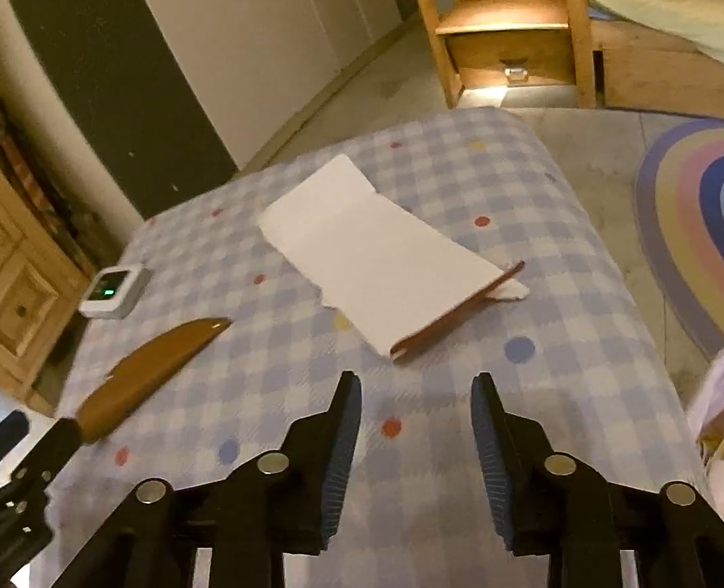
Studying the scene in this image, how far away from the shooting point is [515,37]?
1064mm

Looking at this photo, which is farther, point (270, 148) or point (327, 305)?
point (270, 148)

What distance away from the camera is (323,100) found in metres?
1.63

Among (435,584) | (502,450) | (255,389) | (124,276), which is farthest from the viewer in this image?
(124,276)

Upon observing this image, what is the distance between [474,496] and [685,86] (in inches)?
48.76

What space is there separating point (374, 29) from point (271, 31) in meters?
0.79

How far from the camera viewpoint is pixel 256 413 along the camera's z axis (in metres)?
0.22

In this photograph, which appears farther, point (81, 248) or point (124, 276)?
point (81, 248)

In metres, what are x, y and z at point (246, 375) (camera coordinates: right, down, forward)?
(-0.071, 0.049, 0.241)

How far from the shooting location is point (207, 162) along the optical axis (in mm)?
1210

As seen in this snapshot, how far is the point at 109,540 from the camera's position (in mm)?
57

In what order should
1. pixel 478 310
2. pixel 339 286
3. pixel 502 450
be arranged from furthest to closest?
pixel 339 286 > pixel 478 310 > pixel 502 450

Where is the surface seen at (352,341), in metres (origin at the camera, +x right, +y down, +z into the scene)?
(-0.005, 0.026, 0.228)

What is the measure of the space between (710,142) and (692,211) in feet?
1.08

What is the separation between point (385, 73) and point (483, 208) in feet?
5.56

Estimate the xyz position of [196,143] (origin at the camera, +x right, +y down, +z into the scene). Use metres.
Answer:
(-0.528, -0.462, 1.160)

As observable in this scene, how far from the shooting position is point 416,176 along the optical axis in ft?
1.01

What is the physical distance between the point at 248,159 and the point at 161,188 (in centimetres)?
37.2

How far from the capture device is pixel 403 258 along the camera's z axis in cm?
25.4

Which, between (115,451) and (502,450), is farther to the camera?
(115,451)

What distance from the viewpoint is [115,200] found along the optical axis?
1.03m

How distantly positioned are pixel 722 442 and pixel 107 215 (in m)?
1.54

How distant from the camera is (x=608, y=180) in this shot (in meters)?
0.80
